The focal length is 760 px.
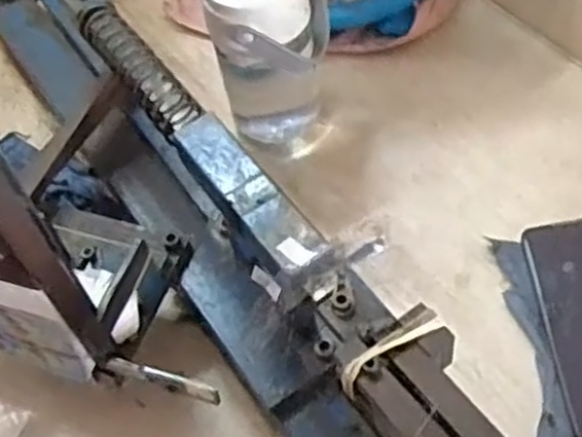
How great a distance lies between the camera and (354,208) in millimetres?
619

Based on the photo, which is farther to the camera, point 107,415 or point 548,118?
point 548,118

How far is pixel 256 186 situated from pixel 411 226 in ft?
0.673

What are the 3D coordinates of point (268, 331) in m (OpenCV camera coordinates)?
(-0.014, 0.073, 0.507)

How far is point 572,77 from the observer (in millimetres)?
679

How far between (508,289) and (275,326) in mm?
176

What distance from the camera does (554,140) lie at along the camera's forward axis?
63.9 cm

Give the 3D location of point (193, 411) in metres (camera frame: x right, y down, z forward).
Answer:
(-0.067, 0.133, 0.542)

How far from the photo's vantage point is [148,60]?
1.666 ft

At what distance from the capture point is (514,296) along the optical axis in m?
0.550

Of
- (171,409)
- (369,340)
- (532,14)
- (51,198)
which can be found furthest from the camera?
(532,14)

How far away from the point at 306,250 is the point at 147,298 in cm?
14.4

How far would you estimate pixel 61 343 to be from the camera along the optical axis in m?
0.446

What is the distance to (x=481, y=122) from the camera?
0.663m

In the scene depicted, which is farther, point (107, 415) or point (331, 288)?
point (107, 415)

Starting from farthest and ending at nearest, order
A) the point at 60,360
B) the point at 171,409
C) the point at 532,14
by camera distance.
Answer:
the point at 532,14 > the point at 171,409 > the point at 60,360

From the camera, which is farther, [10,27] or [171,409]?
[10,27]

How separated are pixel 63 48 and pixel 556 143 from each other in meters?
0.461

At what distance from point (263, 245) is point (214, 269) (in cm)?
13.4

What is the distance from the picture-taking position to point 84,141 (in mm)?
619

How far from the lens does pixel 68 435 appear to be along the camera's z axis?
544 millimetres

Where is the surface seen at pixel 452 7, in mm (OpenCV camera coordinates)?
(162, -211, 739)

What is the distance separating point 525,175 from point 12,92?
0.489 metres
